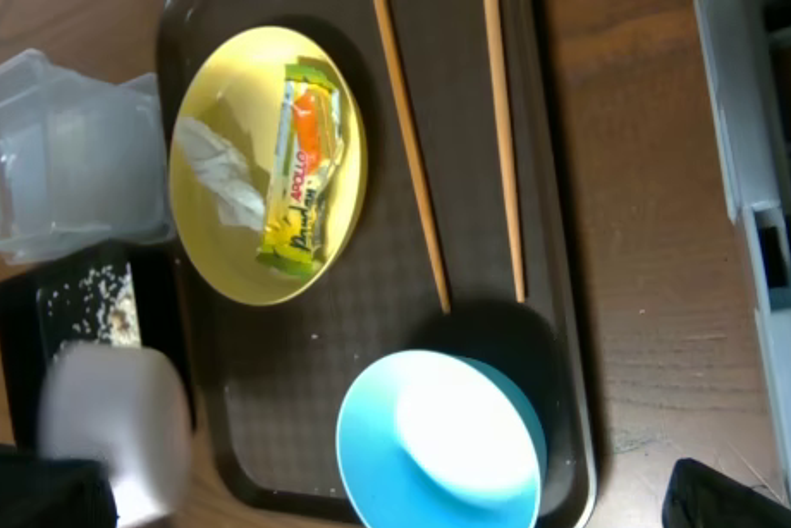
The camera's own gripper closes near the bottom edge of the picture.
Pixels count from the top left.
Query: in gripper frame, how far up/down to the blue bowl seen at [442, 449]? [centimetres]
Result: The gripper's vertical error to the blue bowl seen at [442, 449], expressed in its own frame, is 14.4 cm down.
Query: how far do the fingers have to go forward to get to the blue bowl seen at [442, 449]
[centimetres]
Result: Still 19.5 cm.
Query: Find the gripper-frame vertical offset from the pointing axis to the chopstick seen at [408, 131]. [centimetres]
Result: The gripper's vertical error to the chopstick seen at [408, 131], expressed in its own frame, is 2.9 cm up.
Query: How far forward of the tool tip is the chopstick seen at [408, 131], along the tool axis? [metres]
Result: 0.267 m along the approach axis.
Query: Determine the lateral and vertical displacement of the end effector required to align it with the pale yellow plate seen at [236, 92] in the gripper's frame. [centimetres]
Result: The gripper should go 10.4 cm left and 4.6 cm up.
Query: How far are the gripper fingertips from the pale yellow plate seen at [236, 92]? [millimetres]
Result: 373 mm, roughly.
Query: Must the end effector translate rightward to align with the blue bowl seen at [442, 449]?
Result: yes
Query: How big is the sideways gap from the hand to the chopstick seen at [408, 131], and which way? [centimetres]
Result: From here, 1.6 cm right.
